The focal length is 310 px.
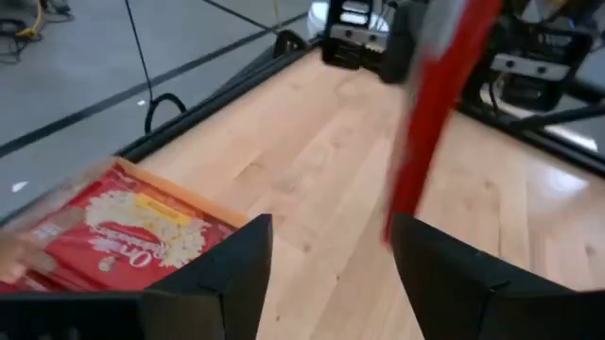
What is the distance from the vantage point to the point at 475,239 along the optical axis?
0.443m

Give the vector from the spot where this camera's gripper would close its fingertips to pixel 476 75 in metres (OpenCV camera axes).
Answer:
(0.116, -0.091, 0.113)

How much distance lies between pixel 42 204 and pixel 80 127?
4.989 feet

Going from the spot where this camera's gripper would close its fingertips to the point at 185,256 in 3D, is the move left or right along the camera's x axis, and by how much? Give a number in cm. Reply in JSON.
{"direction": "left", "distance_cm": 11.7}

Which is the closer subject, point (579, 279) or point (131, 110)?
point (579, 279)

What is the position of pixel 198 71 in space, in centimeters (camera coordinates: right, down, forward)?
(-71.8, -68.9, 206.3)

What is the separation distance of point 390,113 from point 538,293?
59.3 cm

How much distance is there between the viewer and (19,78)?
163.8 centimetres

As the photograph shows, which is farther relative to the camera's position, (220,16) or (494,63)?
(220,16)

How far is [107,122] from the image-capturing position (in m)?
1.553

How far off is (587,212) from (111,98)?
2.011 metres

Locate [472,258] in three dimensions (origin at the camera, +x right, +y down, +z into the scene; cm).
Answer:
(3.7, 1.9, 6.8)

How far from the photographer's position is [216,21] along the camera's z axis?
2.554 m

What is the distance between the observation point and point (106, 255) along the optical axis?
0.263 metres

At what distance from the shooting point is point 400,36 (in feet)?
0.741

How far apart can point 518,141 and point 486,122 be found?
0.076 meters

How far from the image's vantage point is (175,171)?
404mm

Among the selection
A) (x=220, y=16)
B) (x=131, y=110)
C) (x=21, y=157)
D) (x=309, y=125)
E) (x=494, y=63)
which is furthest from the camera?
(x=220, y=16)

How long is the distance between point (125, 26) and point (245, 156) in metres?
2.371

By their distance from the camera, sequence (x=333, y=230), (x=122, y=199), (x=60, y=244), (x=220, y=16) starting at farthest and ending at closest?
1. (x=220, y=16)
2. (x=333, y=230)
3. (x=122, y=199)
4. (x=60, y=244)

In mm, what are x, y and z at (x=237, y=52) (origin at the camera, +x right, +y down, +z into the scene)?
(-514, -921, 2327)

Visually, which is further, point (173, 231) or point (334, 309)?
point (334, 309)

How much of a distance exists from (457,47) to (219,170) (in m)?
0.357

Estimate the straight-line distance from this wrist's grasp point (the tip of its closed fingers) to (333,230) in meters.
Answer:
0.296

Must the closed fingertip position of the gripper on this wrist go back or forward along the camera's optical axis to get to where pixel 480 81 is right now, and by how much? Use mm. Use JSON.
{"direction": "forward", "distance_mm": 116}

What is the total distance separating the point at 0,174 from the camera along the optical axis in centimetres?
124.0

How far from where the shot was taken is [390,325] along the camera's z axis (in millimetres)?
334
